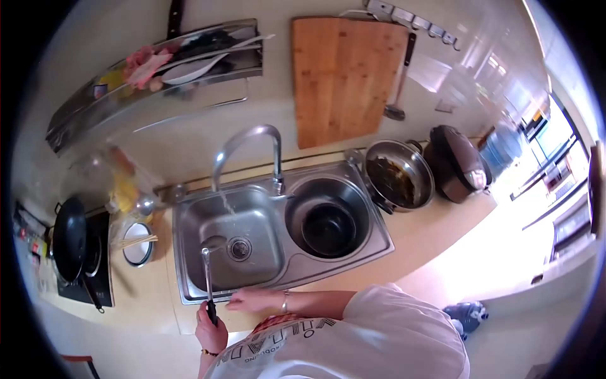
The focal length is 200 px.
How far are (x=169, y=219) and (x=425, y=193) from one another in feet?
3.436

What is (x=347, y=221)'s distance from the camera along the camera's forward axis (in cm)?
74.9

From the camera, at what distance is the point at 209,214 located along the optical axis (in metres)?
0.803

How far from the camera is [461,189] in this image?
0.641 meters

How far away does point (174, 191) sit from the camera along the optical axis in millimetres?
629

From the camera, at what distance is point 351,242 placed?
712mm

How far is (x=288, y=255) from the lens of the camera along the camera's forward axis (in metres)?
0.618

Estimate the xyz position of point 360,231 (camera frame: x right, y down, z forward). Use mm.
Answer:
(209, 158, 737)

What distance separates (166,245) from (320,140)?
2.236 ft

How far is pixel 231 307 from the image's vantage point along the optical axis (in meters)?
0.383

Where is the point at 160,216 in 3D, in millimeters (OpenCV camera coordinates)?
(-557, 96, 581)

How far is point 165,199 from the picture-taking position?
614 millimetres

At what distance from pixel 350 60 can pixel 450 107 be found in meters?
0.748

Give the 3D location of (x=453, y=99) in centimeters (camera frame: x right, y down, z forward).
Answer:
(103.8, -64.7, 98.0)

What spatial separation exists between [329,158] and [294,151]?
19.5cm

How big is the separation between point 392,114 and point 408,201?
0.364 meters

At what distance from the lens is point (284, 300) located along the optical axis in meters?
0.370
